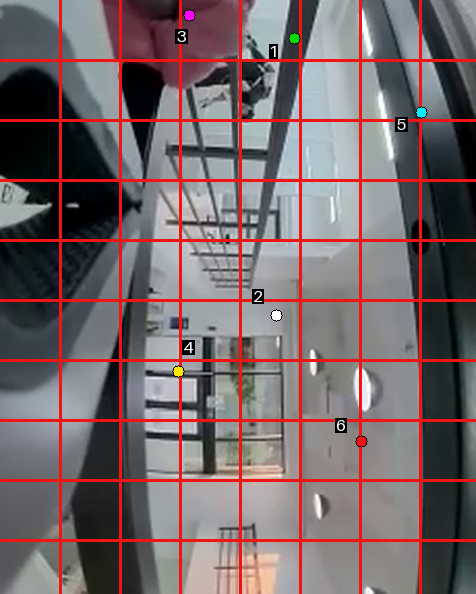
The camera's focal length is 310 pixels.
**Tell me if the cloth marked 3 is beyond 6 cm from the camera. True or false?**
true

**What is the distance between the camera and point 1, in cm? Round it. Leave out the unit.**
69

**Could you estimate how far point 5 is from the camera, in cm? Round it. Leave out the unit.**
14

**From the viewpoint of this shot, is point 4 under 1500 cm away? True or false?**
true

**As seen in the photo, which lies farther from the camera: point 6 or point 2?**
point 2

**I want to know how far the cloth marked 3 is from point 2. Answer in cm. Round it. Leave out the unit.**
698

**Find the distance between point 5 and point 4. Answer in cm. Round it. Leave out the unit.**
751

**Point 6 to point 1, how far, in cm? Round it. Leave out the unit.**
542

